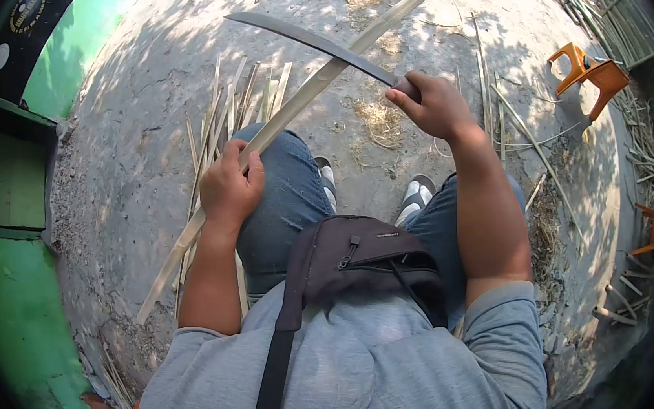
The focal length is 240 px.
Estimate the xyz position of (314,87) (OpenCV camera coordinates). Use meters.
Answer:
(-0.018, -0.170, 0.323)

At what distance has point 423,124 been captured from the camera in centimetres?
31.0

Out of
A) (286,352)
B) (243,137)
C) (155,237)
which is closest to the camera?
(286,352)

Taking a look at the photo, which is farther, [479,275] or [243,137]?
[243,137]

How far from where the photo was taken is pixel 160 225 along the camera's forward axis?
749mm

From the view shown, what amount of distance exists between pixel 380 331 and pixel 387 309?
1.29 inches

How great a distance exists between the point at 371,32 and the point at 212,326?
488mm

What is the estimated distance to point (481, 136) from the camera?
0.911 feet

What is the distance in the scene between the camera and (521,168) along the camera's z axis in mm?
691

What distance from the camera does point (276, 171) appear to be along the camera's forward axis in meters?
0.360

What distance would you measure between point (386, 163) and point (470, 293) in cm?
53.0

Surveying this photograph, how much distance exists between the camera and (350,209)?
29.62 inches

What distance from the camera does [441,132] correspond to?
0.988ft

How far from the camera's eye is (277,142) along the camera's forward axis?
36.4 cm

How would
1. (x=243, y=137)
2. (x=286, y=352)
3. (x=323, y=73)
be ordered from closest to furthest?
(x=286, y=352) → (x=323, y=73) → (x=243, y=137)

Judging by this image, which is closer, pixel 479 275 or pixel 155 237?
pixel 479 275

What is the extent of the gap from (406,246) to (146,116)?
44.56 inches

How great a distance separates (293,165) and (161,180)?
70.4 cm

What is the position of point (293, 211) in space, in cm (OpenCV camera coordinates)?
(-5.2, 1.2, 37.9)

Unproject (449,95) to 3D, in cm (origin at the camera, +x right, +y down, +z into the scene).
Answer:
(17.3, -15.2, 28.5)

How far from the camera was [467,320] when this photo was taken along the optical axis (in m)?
0.260

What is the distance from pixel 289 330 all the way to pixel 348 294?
0.103 m

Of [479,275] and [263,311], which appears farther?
[263,311]
